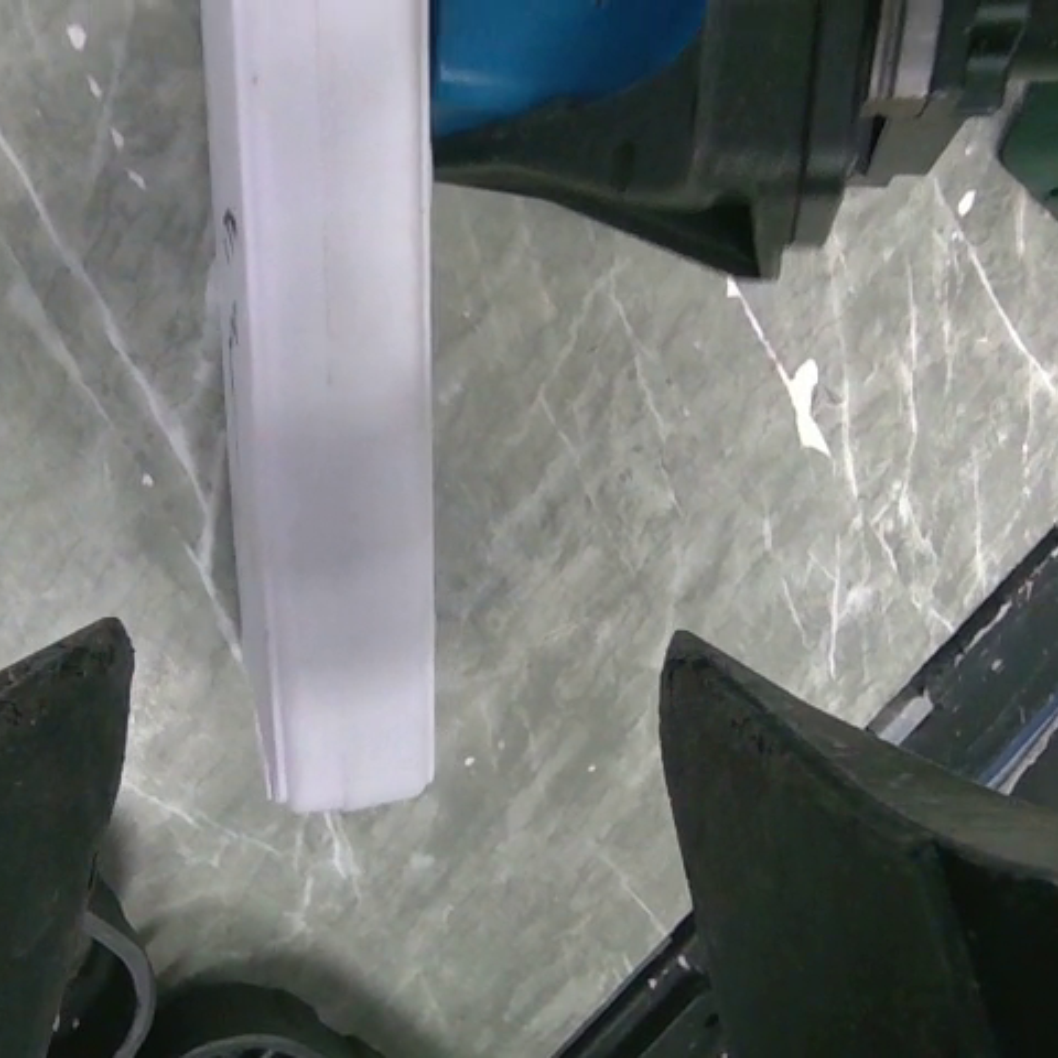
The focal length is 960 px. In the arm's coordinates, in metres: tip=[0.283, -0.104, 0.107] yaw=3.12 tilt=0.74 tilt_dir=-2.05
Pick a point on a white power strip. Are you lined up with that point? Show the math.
White power strip: pixel (316, 60)
Going straight down, the gripper lands at: (360, 612)
Gap right in the image ≈ -0.007 m
Gap up in the image ≈ 0.087 m
Image right, in the arm's axes = (cos(yaw), sin(yaw)) = (cos(3.12), sin(3.12)) = (-1.000, 0.022)
Image up, in the arm's axes = (-sin(yaw), cos(yaw)) = (-0.022, -1.000)
Move = gap right · image right + gap up · image up = -0.007 · (-1.000, 0.022) + 0.087 · (-0.022, -1.000) = (0.005, -0.087) m
Goal = tip + move = (0.283, -0.104) + (0.005, -0.087) = (0.288, -0.191) m
Distance to move = √(0.005² + (-0.087)²) = 0.087 m
Lined up (within 0.02 m)? 0.087 ≥ 0.02, so no
